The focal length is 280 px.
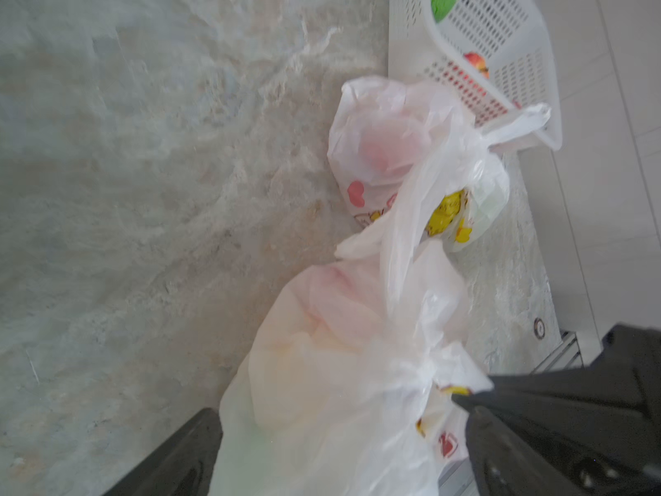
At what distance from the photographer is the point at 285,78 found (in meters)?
0.32

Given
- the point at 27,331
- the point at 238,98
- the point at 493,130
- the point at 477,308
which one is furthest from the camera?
the point at 477,308

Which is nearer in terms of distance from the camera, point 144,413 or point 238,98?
point 144,413

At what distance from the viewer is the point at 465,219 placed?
33.2 centimetres

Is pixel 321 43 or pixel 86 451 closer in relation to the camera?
pixel 86 451

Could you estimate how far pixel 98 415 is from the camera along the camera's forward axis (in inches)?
7.57

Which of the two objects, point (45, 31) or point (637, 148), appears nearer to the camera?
point (45, 31)

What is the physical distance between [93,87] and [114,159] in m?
0.05

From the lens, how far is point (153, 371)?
0.21 meters

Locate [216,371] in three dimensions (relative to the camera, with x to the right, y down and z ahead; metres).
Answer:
(-0.093, 0.095, 0.232)

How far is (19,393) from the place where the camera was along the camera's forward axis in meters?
0.18

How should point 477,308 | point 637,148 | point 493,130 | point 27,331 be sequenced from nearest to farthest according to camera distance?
point 27,331 → point 493,130 → point 477,308 → point 637,148

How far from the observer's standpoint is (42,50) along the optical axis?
0.22 meters

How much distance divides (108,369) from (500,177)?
404 mm

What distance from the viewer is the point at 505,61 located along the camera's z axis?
55.3cm

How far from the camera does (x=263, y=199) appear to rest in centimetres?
28.0

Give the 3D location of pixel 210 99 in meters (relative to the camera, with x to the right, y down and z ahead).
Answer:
(-0.111, -0.129, 0.270)

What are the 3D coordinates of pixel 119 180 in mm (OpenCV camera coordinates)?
(-160, -48, 224)

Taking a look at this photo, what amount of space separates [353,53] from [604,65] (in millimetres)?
518

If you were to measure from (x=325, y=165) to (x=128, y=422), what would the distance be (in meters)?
0.27

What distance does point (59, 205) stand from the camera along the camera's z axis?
8.05 inches

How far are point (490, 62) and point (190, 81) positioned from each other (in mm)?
591

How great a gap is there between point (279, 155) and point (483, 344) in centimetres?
39.5
